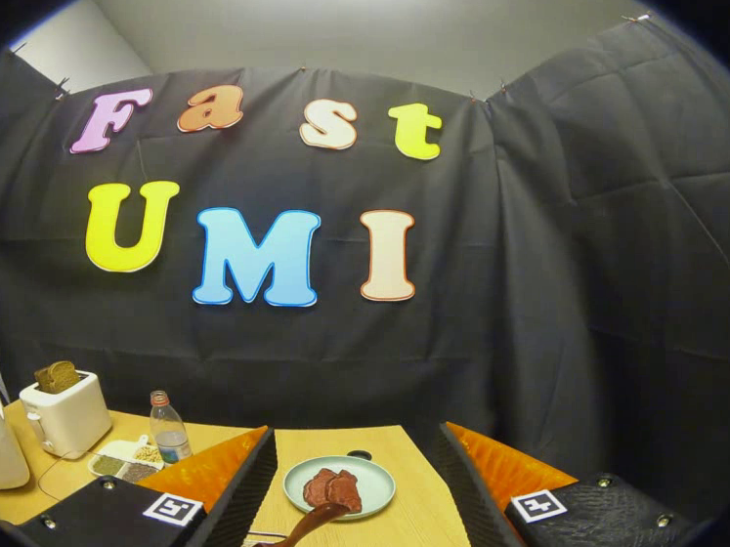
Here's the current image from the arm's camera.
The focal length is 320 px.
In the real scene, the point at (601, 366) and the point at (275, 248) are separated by 93 cm, point to point.
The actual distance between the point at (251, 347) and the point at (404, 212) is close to 64 cm.
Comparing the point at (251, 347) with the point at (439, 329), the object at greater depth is the point at (439, 329).
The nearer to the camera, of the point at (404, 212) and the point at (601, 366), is the point at (601, 366).
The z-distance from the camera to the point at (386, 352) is 89 cm.
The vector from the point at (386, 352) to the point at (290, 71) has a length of 117 cm.
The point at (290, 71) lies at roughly 92 cm from the camera.
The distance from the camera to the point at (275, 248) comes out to 85 cm.
